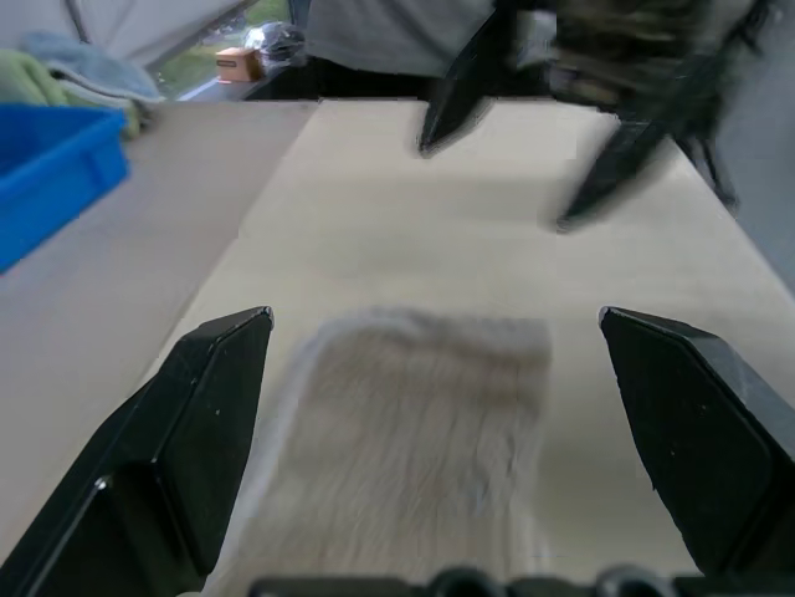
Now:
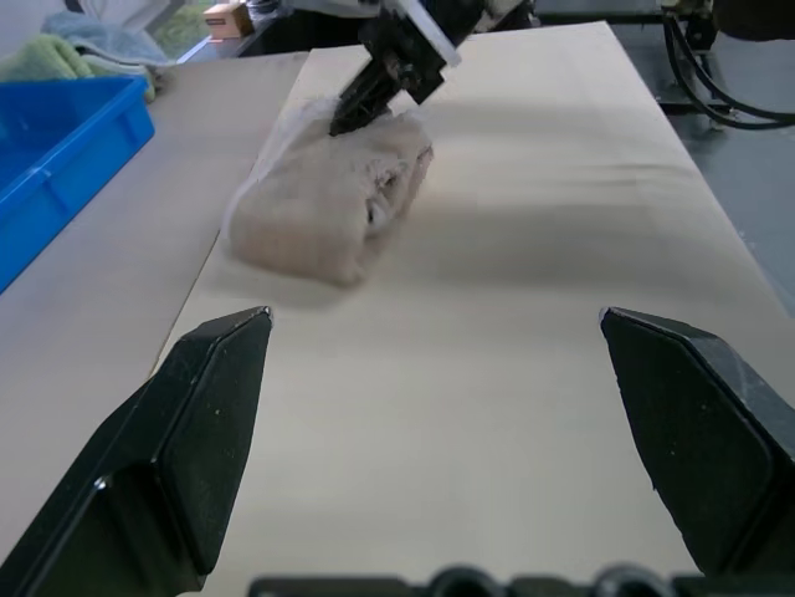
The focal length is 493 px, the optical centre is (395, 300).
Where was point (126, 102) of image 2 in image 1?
[96, 137]
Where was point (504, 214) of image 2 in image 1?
[554, 331]
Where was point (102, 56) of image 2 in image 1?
[82, 84]
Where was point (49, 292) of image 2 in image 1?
out of view
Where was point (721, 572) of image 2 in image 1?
on the gripper
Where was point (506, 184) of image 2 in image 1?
[553, 289]
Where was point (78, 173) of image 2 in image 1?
[17, 217]
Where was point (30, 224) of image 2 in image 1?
out of view
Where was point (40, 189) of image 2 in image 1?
out of view
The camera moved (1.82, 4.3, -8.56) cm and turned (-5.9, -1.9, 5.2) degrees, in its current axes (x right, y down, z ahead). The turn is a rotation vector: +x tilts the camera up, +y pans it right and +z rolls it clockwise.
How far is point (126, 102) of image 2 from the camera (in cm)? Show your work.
Match in image 1: (96, 137)
Lens distortion: small
Without the rotation = (96, 137) rotated by (5.9, 1.9, -5.2) degrees = (91, 111)
Disparity in x = 91 - 126 = -35 px
Pixels from centre = 91 - 395 = -304 px
Depth = (focal length · move right - pixels from centre · move ahead) / disparity = (493 · 1.82 - (-304) · (-8.56)) / (-35) = (897.26 - 2602.24) / (-35) = -1704.98 / (-35) = 48.7 cm
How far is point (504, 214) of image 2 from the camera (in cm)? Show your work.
Match in image 1: (554, 331)
Lens distortion: small
Without the rotation = (554, 331) rotated by (5.9, 1.9, -5.2) degrees = (572, 265)
Disparity in x = 572 - 504 = 68 px
Pixels from centre = 572 - 395 = 177 px
Depth = (focal length · move right - pixels from centre · move ahead) / disparity = (493 · 1.82 - 177 · (-8.56)) / 68 = (897.26 - (-1515.12)) / 68 = 2412.38 / 68 = 35.5 cm
